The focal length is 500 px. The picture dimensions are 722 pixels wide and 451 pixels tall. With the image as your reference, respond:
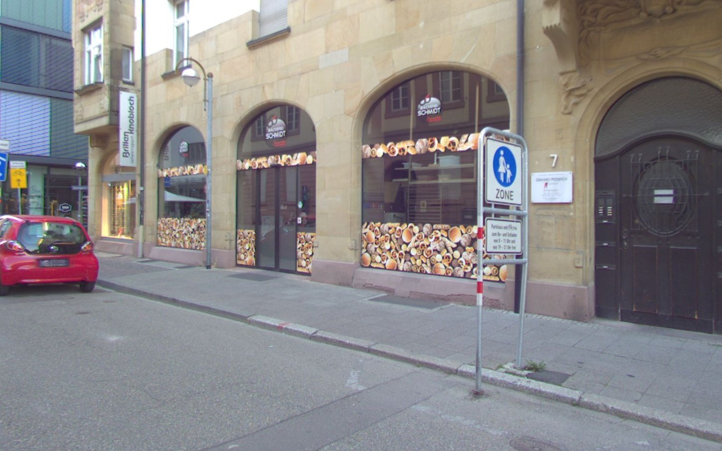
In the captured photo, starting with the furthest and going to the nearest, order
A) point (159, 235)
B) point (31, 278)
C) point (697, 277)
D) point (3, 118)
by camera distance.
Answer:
point (3, 118) > point (159, 235) > point (31, 278) > point (697, 277)

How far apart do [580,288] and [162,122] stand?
1189cm

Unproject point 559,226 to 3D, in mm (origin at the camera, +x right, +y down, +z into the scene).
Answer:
(2622, 10, 6553)

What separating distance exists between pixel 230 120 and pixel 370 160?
13.6 feet

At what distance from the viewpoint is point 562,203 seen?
21.4ft

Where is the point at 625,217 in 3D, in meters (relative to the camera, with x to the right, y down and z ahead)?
(3.37, -0.10, 6.29)

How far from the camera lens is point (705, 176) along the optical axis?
570 centimetres

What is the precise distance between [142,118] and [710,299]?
14.4 meters

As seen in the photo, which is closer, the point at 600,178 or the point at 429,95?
the point at 600,178

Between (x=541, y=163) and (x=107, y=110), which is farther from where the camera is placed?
(x=541, y=163)

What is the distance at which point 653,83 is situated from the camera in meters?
6.02

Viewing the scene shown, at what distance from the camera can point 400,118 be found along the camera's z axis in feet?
40.9

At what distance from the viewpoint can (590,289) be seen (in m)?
6.24

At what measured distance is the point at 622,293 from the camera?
628cm

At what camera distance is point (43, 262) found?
30.1 ft

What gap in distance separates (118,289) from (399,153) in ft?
20.6

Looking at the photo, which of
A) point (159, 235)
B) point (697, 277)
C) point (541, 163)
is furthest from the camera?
point (541, 163)

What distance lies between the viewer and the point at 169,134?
14147 millimetres

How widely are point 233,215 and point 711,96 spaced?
35.1 ft

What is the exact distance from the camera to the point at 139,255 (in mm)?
14738

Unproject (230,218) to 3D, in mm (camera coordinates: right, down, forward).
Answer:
(-3099, -169, 11881)

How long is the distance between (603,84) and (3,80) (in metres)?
29.5

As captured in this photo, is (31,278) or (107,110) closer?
(31,278)
